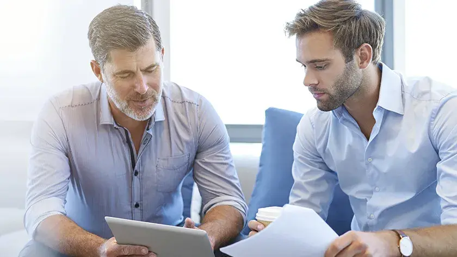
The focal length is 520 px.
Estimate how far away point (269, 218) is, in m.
1.29
